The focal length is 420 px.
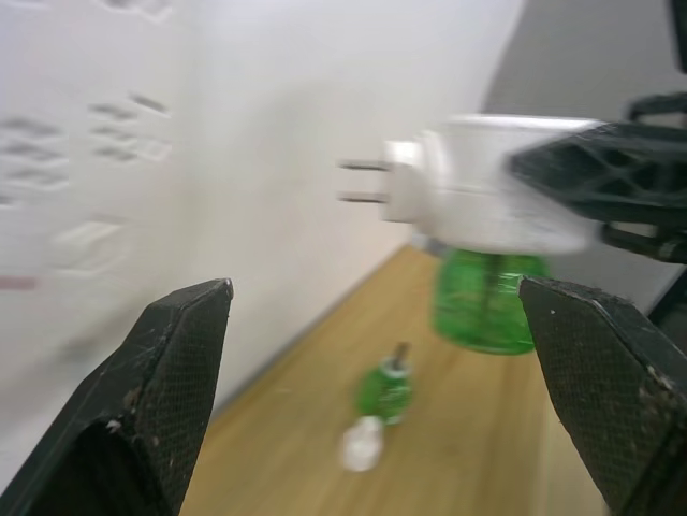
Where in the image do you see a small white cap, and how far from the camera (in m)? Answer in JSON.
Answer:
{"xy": [363, 442], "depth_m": 0.305}

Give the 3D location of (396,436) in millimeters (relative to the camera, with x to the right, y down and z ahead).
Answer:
(41, 143, 334)

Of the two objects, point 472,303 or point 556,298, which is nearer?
point 556,298

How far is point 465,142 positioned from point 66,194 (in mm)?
119

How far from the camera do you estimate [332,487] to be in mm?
292

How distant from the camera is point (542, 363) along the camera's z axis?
0.093 m

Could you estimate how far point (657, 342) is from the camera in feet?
0.214

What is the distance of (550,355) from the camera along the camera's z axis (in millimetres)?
88

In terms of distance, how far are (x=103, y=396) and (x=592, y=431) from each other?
0.078 meters

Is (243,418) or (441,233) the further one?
(243,418)

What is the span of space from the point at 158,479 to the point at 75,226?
9.3 centimetres

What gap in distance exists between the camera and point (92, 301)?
0.470ft

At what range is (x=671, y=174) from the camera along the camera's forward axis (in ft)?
0.402

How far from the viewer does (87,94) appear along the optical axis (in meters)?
0.114

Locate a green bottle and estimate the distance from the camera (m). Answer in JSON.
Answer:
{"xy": [487, 301], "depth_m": 0.161}

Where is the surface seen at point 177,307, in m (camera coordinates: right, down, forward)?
(-0.030, 0.009, 0.075)

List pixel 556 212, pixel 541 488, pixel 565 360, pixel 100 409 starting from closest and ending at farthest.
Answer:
1. pixel 100 409
2. pixel 565 360
3. pixel 556 212
4. pixel 541 488

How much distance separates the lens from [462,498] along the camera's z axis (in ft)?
0.993

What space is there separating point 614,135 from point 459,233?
0.173ft
